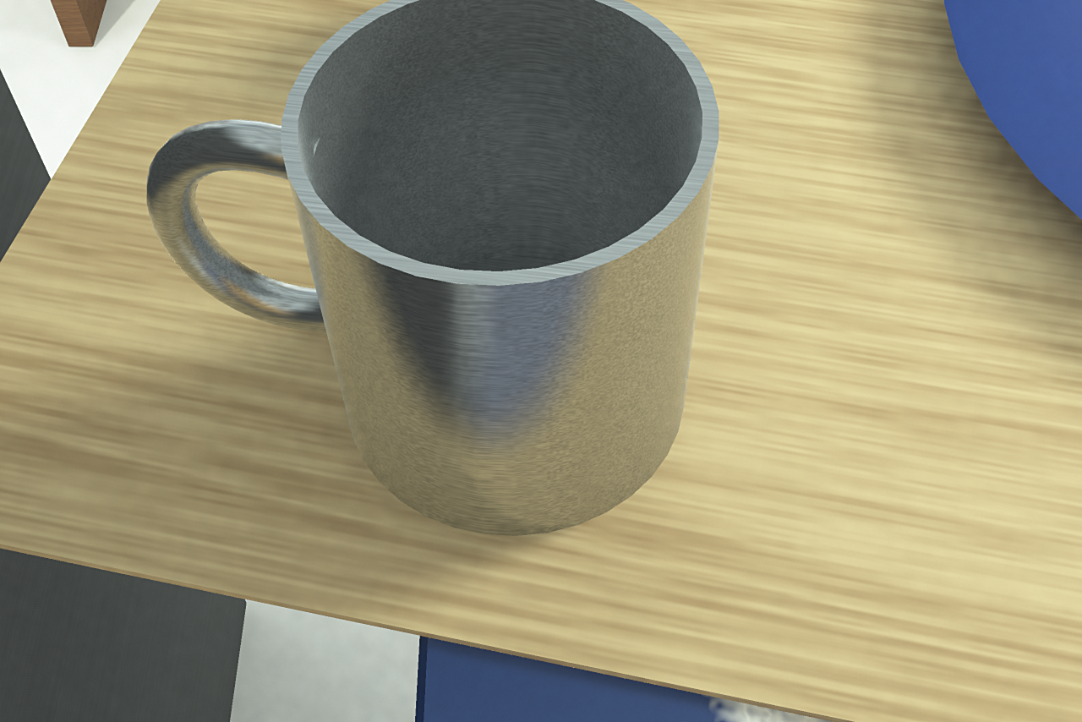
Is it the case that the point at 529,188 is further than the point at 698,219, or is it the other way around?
the point at 529,188

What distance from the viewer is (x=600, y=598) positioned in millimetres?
273

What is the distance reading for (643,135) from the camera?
271 millimetres

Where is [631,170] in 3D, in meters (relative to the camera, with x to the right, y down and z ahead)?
(0.020, -0.041, 0.283)

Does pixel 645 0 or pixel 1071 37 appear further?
pixel 645 0

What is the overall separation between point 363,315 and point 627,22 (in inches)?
3.07

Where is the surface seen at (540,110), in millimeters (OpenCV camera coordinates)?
(0, -55, 283)

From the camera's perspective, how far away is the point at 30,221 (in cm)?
33.8

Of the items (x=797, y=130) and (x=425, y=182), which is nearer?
(x=425, y=182)

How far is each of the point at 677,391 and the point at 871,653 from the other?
0.218 ft

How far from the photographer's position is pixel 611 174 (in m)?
0.29

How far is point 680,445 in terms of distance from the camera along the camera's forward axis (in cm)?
29.5

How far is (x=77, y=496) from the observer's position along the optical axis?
11.40 inches

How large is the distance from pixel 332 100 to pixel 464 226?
6.5 centimetres

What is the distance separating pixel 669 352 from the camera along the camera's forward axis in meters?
0.26

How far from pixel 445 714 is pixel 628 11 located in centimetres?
14.4

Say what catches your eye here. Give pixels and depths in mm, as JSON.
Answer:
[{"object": "mug", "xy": [488, 188], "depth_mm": 303}]

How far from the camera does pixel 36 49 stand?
1730 mm
